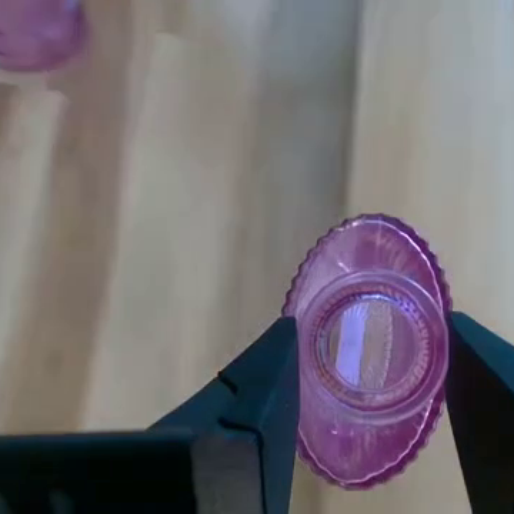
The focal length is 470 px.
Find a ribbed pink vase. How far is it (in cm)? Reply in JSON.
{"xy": [367, 301], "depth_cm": 10.5}
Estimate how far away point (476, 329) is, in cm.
9.4
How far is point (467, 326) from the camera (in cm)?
9.5
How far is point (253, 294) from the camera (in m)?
0.252
